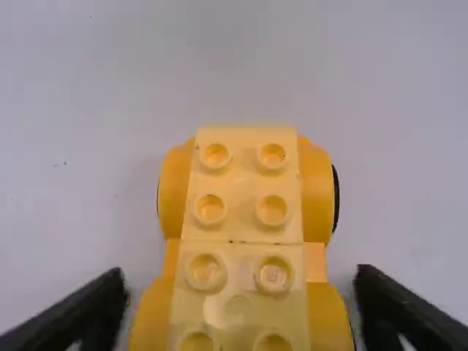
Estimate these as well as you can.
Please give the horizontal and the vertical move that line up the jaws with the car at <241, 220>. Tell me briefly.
0.0 cm left and 3.1 cm up, roughly.
